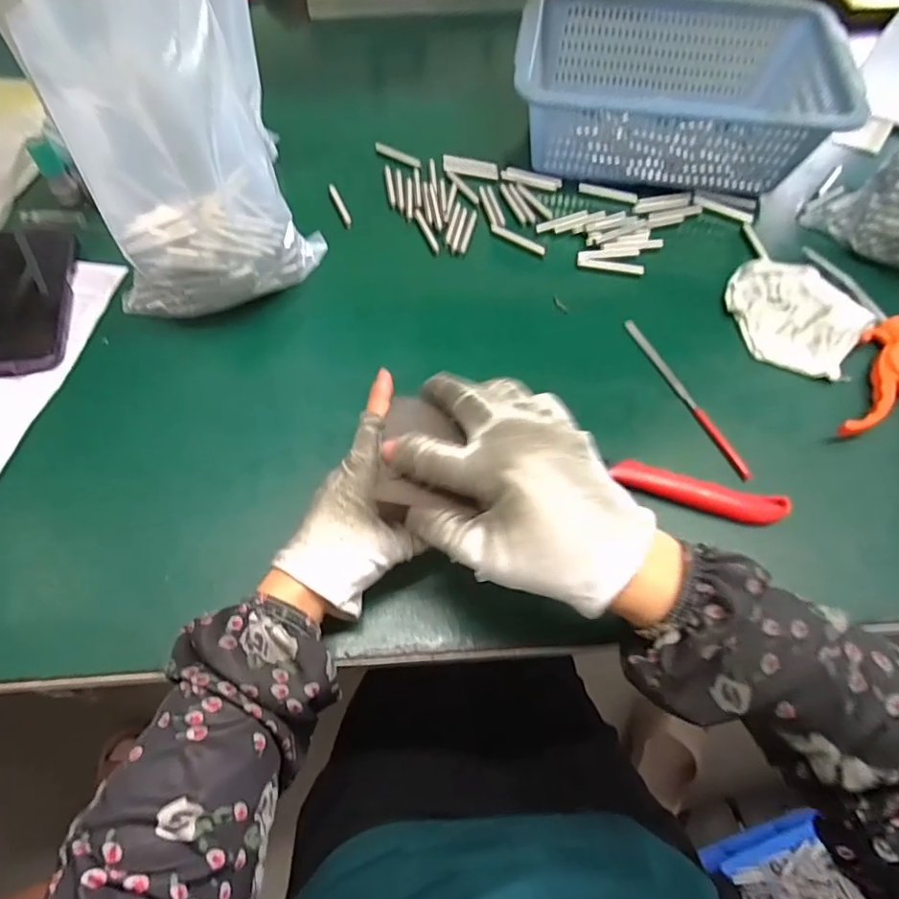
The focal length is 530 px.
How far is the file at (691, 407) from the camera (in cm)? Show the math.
Opposite edges: (626, 321), (750, 480)
Real span ≈ 15.7 cm
Span in the image = √((750 - 626)² + (480 - 321)²) = 202 px
Depth = focal length × real span / span in the image = 530 × 15.7 / 202 = 41.2 cm
